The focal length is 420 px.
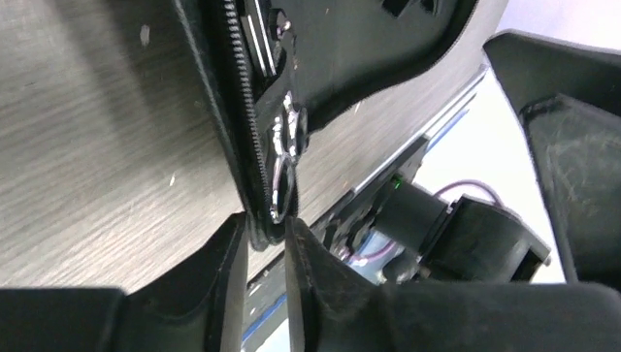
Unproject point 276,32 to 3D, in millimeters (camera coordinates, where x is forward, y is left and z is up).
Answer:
(118, 10, 41)

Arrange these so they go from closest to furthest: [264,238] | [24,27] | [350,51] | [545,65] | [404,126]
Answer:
[24,27], [264,238], [545,65], [350,51], [404,126]

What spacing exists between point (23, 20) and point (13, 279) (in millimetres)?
80

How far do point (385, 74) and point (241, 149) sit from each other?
0.467 ft

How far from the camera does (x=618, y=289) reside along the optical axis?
0.160 metres

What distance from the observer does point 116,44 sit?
11.2cm

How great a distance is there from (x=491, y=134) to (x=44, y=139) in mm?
653

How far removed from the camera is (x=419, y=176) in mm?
615

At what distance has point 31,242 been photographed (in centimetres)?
12.1

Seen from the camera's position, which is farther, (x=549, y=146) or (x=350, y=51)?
(x=350, y=51)

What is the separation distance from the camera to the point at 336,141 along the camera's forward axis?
11.26 inches

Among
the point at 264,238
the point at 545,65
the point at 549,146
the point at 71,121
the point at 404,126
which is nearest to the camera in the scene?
the point at 71,121

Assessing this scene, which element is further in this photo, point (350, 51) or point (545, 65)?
point (350, 51)

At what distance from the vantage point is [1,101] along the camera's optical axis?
0.094 m

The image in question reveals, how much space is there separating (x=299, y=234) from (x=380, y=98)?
214 mm

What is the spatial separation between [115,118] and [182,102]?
0.027 metres

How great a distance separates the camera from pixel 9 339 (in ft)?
0.098

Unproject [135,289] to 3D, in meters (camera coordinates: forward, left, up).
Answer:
(0.176, 0.076, -0.049)

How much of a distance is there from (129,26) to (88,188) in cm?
5.3

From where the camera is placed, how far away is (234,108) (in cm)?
11.7

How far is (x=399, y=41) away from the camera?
23.4cm

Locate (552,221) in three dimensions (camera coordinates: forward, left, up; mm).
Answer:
(151, -82, -16)

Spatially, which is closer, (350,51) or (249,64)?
(249,64)
